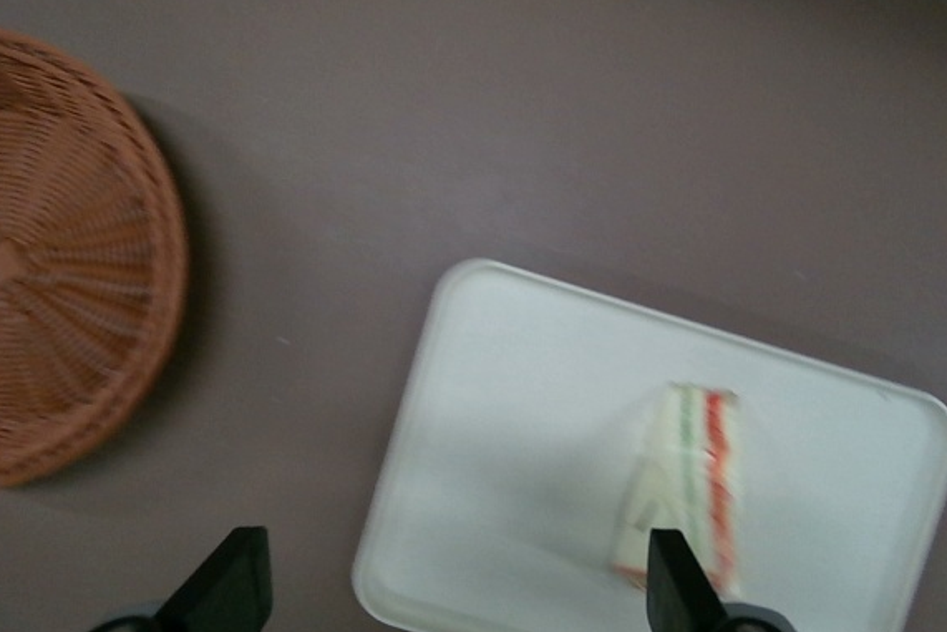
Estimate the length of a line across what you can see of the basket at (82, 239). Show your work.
Real span ≈ 24.5 cm
Edge pixels: (82, 65), (82, 455)
Span in pixels = 455 − 65 = 390 px
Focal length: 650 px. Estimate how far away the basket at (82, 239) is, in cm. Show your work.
Distance = focal length × real span ÷ span in pixels = 650 × 24.5 ÷ 390 = 40.8 cm
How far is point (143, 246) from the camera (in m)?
0.440
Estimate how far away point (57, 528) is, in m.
0.459
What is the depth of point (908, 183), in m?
0.447
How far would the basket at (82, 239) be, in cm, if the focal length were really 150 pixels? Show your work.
Distance = focal length × real span ÷ span in pixels = 150 × 24.5 ÷ 390 = 9.4 cm
